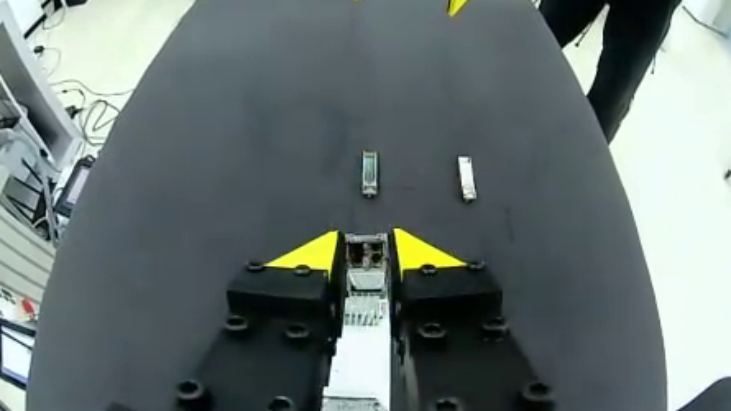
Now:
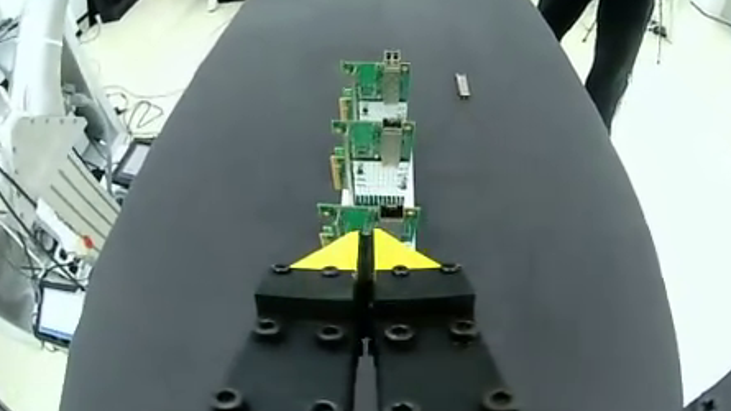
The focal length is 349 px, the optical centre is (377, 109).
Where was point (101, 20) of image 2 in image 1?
[66, 3]
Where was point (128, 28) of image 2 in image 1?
[93, 13]
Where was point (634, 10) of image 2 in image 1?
[647, 29]
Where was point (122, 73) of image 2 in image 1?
[82, 65]
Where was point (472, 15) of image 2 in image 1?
[474, 47]
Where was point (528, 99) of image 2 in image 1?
[548, 192]
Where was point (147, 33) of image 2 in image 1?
[111, 19]
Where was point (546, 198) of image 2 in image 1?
[559, 350]
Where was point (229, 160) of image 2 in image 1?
[142, 280]
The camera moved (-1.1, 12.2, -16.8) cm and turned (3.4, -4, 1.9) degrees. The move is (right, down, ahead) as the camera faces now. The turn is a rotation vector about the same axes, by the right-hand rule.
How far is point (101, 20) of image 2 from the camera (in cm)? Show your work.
Same point in image 1: (66, 3)
Lens distortion: too large to triangulate
Estimated depth: about 244.7 cm
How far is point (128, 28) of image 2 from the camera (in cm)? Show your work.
Same point in image 1: (93, 13)
Lens distortion: too large to triangulate
Estimated depth: about 234.8 cm
